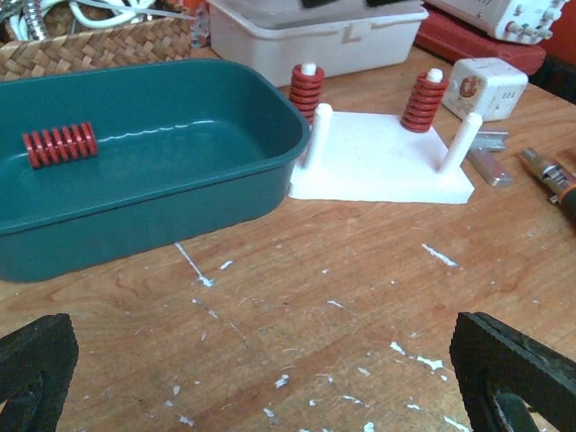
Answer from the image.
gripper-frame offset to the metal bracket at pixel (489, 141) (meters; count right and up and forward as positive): (+0.232, -0.053, +0.316)
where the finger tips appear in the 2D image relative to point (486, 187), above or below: below
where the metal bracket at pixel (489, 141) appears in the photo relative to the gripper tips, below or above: above
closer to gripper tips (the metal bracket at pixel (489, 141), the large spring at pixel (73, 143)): large spring
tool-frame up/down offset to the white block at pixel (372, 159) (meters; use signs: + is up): -0.052
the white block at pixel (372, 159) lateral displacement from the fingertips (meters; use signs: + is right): +0.097
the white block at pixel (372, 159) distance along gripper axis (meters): 0.261
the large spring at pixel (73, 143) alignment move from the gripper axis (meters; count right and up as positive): (-0.155, -0.028)
